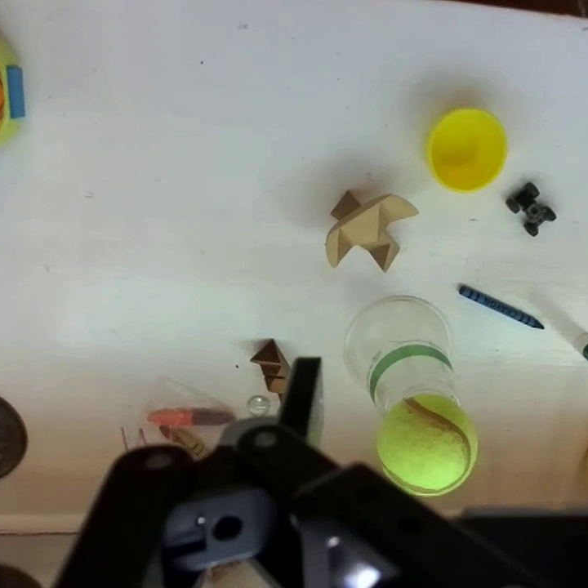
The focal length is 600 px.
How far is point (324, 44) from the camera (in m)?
0.418
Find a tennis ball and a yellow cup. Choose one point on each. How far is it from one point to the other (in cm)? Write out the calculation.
Tennis ball: at (425, 434), depth ≈ 36.0 cm
Yellow cup: at (465, 140), depth ≈ 44.7 cm
Difference across the image ≈ 20.3 cm
Depth difference = 44.7 − 36.0 = 8.7 cm
Total distance = √(difference across the image² + depth difference²) = √(20.3² + 8.7²) = 22.1 cm
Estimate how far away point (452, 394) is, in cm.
40.5
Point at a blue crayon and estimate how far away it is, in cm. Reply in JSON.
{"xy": [469, 292], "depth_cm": 49.6}
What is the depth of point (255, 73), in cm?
42.0
